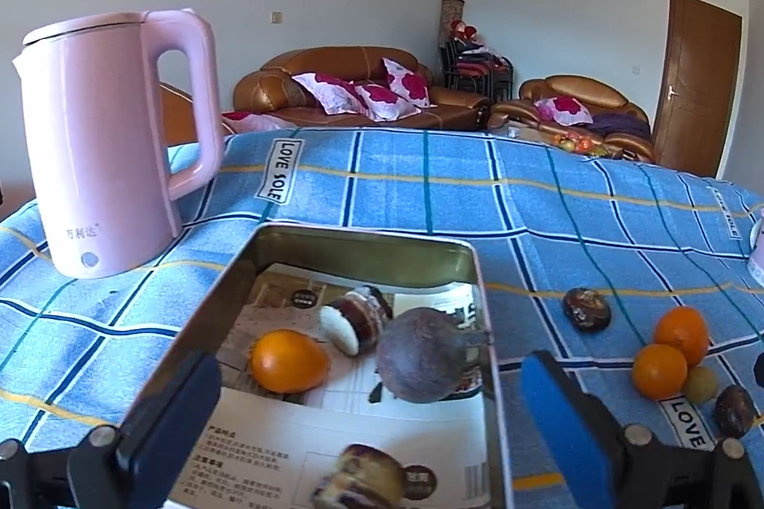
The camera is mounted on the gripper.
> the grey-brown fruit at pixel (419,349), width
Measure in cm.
About 4.3 cm, judging by the image.
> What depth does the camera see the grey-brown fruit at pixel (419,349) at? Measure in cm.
About 17.3 cm.
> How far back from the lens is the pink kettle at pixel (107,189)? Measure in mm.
The camera is 258 mm from the pink kettle at pixel (107,189).
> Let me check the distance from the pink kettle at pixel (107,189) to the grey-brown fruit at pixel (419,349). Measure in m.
I get 0.266 m.
